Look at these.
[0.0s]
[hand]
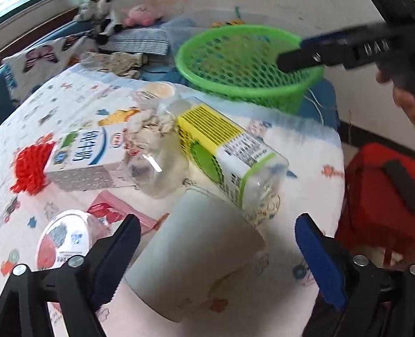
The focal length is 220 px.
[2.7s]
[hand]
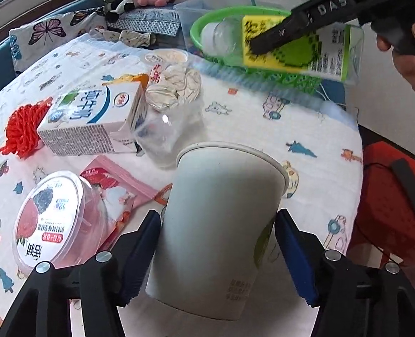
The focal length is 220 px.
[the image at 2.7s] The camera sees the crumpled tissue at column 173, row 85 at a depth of 209 millimetres.
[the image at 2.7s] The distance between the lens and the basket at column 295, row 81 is 264 millimetres.
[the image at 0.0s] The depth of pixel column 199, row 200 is 145 millimetres.
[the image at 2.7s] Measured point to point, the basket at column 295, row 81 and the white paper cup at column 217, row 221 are 248 millimetres apart.
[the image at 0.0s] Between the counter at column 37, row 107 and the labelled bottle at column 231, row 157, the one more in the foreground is the labelled bottle.
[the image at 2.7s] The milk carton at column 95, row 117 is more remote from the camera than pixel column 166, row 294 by 89 millimetres.
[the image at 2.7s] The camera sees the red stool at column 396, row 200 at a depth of 371 millimetres.
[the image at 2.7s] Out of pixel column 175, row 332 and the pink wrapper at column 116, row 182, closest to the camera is pixel column 175, row 332.
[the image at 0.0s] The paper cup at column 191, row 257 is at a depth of 127 millimetres.
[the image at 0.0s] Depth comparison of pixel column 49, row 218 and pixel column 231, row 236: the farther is pixel column 49, row 218.
